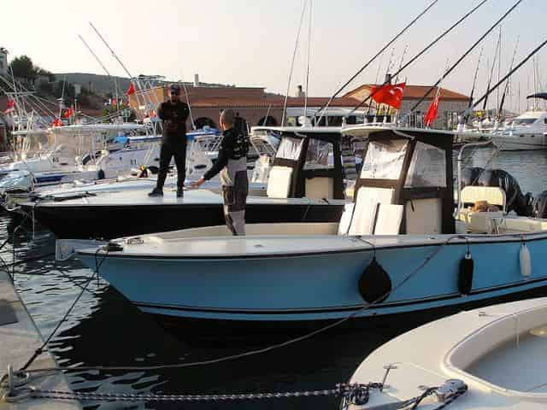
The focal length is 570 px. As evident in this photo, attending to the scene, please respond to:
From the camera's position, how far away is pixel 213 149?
73.1ft

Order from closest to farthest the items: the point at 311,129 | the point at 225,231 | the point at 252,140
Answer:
the point at 225,231 < the point at 311,129 < the point at 252,140

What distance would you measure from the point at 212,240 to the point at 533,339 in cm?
375

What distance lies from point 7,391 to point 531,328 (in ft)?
12.8

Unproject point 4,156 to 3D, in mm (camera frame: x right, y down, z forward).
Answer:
(-15808, -2840, 33500)

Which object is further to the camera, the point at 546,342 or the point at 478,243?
the point at 478,243

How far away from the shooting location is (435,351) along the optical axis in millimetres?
3432

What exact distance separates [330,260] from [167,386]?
7.06ft

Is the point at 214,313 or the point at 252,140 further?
the point at 252,140

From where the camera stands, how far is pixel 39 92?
66.7 metres

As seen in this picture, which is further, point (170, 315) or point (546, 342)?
point (170, 315)

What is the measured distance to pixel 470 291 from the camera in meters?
7.10

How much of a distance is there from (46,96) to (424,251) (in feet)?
228

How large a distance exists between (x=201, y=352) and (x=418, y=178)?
344cm

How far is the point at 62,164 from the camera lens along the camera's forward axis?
22016mm

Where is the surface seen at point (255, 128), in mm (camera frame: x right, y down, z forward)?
(-375, -1559, 11609)

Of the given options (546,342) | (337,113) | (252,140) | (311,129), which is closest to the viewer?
(546,342)

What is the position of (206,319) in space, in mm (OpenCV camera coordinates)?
(-762, 1296, 6469)

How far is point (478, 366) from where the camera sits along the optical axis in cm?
361

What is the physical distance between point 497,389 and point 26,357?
4.11 m

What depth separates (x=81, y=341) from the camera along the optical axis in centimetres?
702

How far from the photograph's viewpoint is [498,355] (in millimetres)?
3756

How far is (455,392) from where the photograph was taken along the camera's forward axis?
9.32 ft
